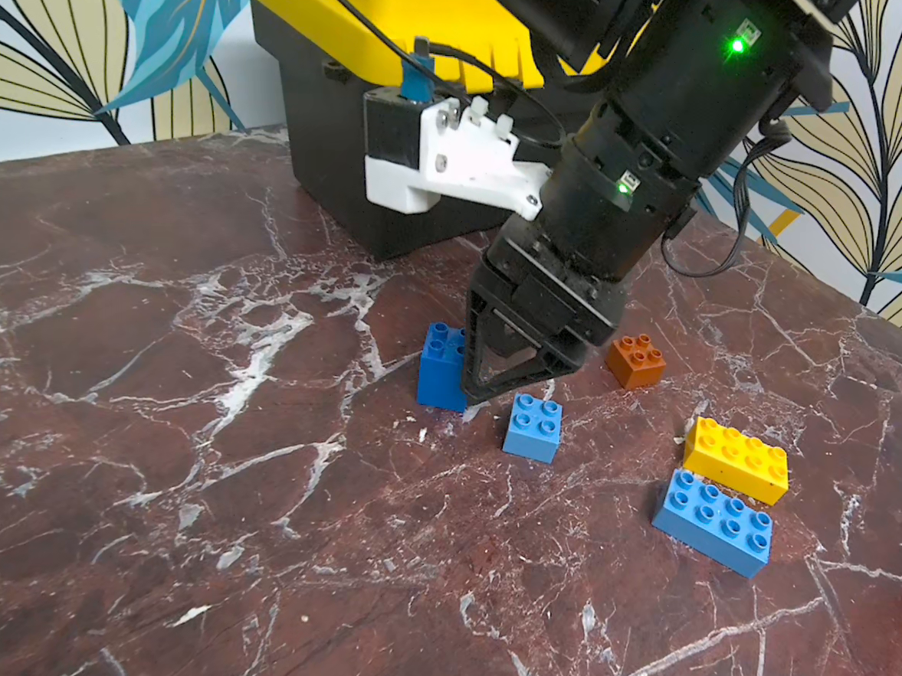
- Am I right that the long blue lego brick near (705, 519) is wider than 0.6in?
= Yes
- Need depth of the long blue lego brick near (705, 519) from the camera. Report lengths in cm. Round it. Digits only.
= 30
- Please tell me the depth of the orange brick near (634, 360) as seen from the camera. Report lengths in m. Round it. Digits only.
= 0.38
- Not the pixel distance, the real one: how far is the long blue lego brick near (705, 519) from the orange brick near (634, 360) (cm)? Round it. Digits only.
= 13
